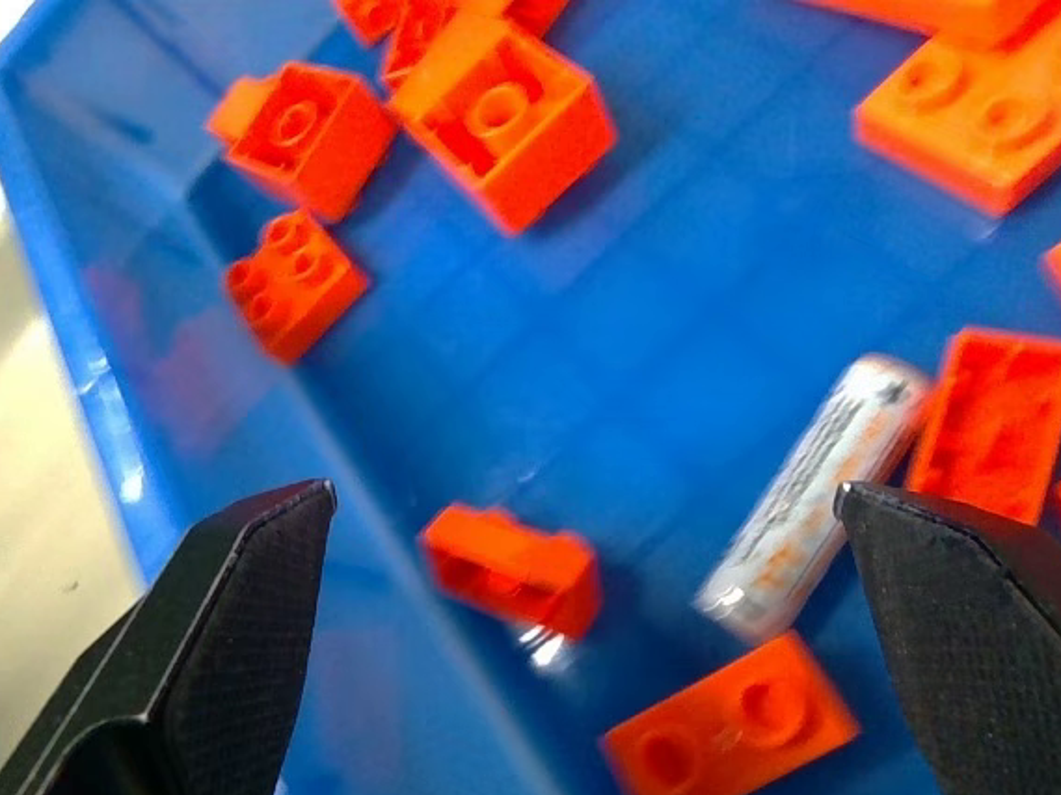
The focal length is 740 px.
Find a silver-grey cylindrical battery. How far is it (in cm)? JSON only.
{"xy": [818, 490], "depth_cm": 11.7}
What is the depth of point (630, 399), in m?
0.147
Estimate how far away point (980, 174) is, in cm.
12.3
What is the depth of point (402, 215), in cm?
18.9
